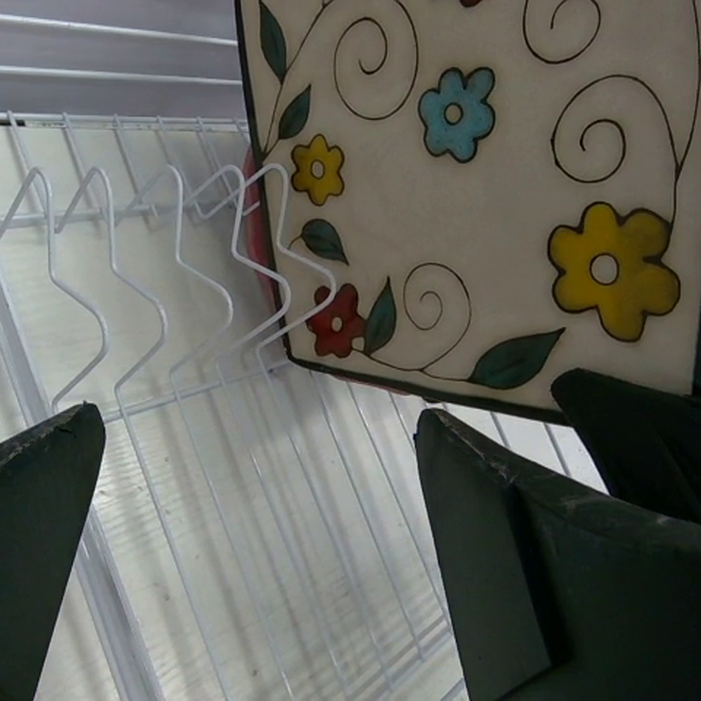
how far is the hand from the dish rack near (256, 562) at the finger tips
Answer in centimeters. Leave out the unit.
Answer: 18.8
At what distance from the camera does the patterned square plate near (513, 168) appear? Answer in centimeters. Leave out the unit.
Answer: 21.2
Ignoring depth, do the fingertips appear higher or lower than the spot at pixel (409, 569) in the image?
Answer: higher
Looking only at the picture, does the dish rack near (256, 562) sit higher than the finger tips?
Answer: no
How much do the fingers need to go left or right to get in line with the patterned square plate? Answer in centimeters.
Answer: right: 9.3
